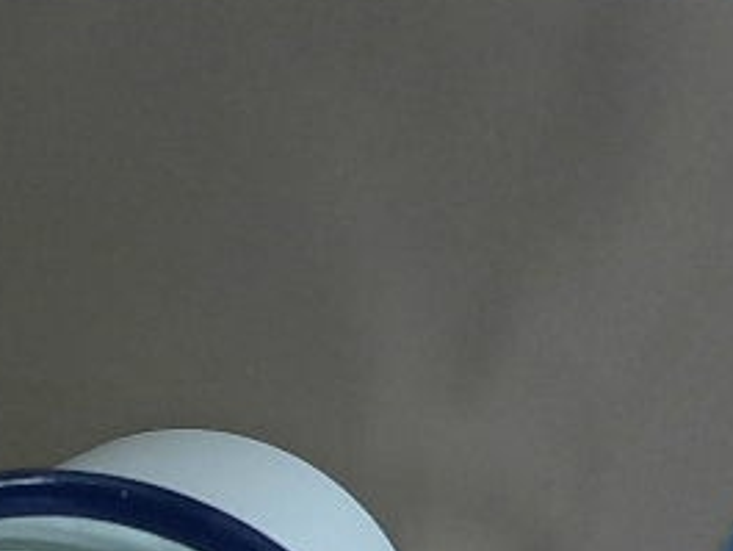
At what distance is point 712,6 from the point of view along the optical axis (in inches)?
10.14

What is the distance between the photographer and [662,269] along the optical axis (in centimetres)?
25.9

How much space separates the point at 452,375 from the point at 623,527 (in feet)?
0.15

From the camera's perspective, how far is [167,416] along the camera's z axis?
267 millimetres

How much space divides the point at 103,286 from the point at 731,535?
0.14 metres

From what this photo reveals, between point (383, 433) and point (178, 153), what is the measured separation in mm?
72

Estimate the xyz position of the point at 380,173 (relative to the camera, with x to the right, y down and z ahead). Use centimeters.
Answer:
(0.3, -2.1, 26.3)

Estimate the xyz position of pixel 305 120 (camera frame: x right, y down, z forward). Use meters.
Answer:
(-0.013, -0.032, 0.264)

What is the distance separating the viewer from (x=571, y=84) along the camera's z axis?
0.26 meters

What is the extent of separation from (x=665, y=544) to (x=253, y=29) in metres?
0.13

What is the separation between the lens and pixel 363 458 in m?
0.26

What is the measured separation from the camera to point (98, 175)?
0.27 m

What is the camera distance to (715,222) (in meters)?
0.26

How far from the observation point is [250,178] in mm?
265

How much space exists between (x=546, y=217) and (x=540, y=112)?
0.02m

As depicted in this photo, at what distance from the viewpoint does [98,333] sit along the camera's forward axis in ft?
0.88

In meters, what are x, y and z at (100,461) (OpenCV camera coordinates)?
(-0.053, 0.037, 0.254)
